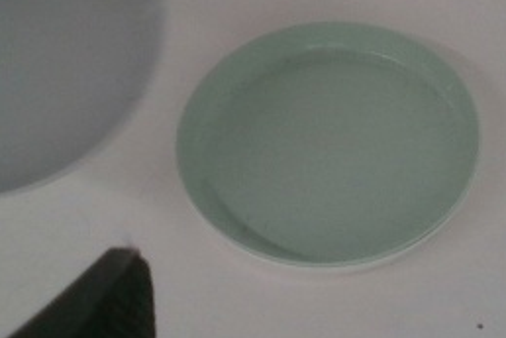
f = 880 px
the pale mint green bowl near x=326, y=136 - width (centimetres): 18.3
